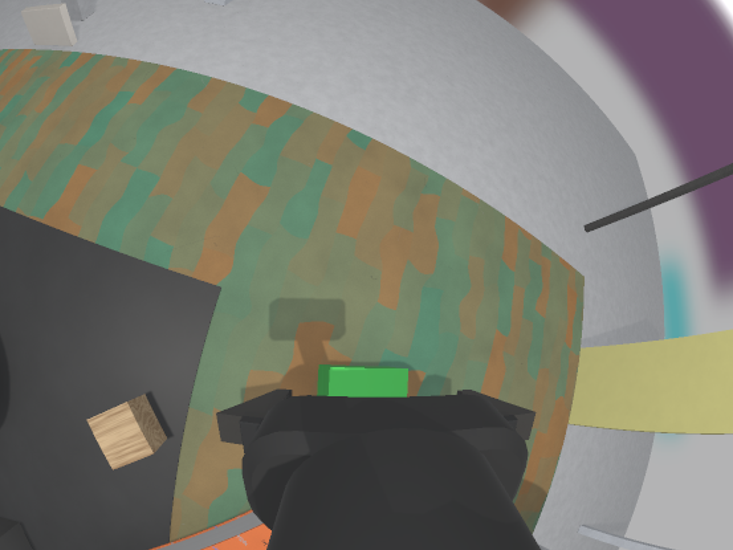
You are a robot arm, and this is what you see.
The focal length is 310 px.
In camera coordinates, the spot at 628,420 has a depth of 31.5 inches.
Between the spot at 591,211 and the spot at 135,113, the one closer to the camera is the spot at 135,113.
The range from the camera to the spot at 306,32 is 53.7 inches.
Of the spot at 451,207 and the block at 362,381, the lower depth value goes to the block at 362,381.
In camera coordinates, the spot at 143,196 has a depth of 6.5 inches.
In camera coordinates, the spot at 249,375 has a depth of 6.7 inches.
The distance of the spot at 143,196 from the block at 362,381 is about 7.4 inches.
